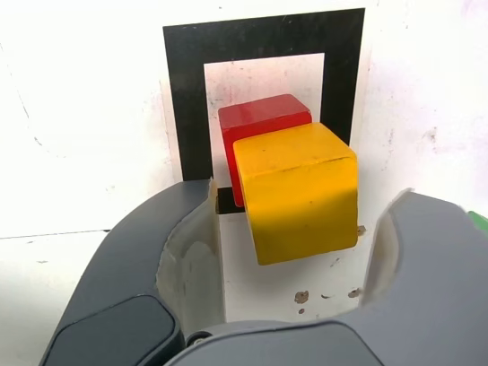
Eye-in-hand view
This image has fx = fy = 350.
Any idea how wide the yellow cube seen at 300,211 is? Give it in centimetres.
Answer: 4.1
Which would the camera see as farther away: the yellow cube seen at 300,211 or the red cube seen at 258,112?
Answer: red cube
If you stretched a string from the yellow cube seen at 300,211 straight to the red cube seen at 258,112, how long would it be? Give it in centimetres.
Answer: 6.0
